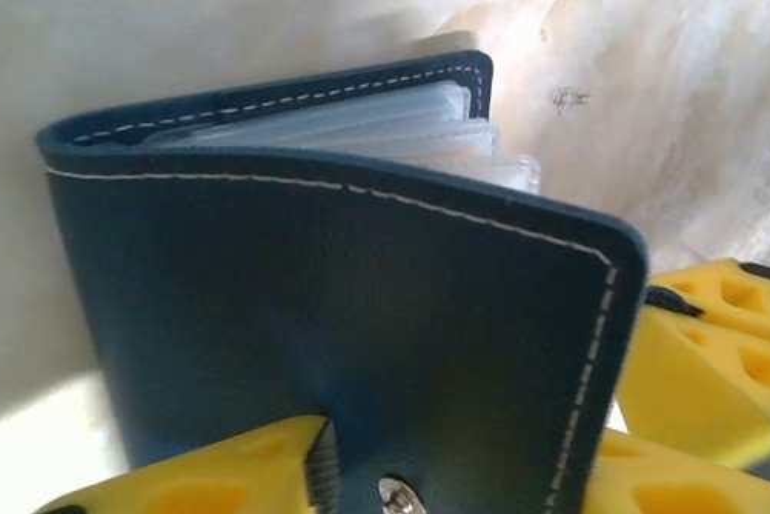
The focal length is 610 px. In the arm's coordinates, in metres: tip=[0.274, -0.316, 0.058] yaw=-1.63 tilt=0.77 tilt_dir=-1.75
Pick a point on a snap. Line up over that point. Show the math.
Snap: pixel (400, 505)
Going straight down, the gripper lands at: (286, 317)
Gap right in the picture ≈ -0.012 m, after correcting for the viewing angle (in raw pixels, the point is right of the landing spot)
Gap up in the picture ≈ 0.004 m
Picture right, in the arm's axes = (cos(yaw), sin(yaw)) = (cos(-1.63), sin(-1.63)) = (-0.059, -0.998)
Picture up, in the arm's axes = (-sin(yaw), cos(yaw)) = (0.998, -0.059)
Move = gap right * picture right + gap up * picture up = -0.012 * (-0.059, -0.998) + 0.004 * (0.998, -0.059) = (0.005, 0.012) m
Target = tip + move = (0.274, -0.316) + (0.005, 0.012) = (0.279, -0.304) m
Distance to move = sqrt(0.005^2 + 0.012^2) = 0.013 m
Lined up before the move (within 0.02 m)? 0.013 < 0.02, so yes
